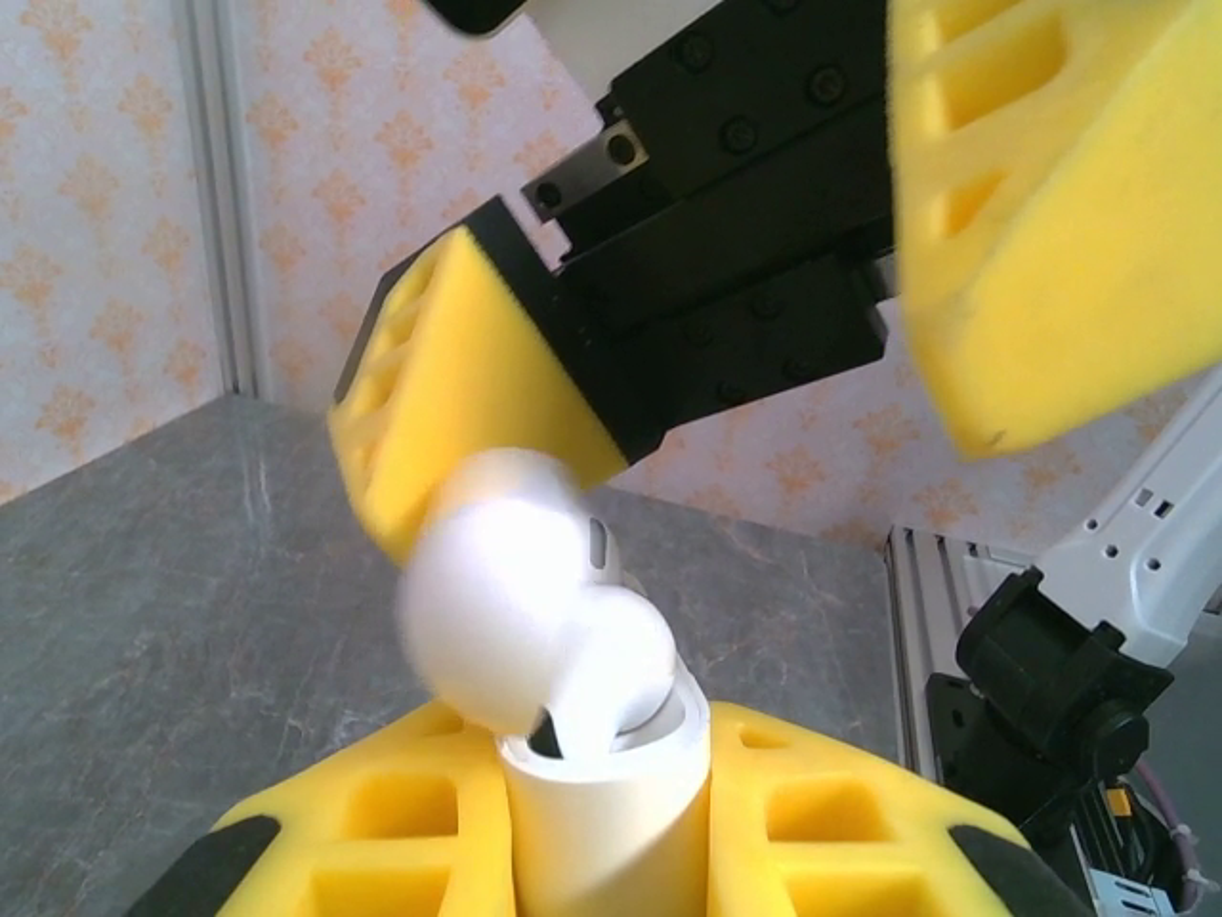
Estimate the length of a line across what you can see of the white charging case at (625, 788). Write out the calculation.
Actual size ≈ 1.8 cm
Edge pixels: (508, 788), (709, 788)
Size in the image = 709 − 508 = 201 px
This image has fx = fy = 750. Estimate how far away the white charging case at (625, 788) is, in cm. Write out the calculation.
Distance from the camera = focal length × actual size / size in the image = 750 × 1.8 / 201 = 6.7 cm
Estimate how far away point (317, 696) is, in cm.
46.6
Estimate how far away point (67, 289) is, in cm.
64.4
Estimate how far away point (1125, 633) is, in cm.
35.1
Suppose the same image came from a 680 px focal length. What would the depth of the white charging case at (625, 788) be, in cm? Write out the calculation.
Distance from the camera = focal length × actual size / size in the image = 680 × 1.8 / 201 = 6.1 cm
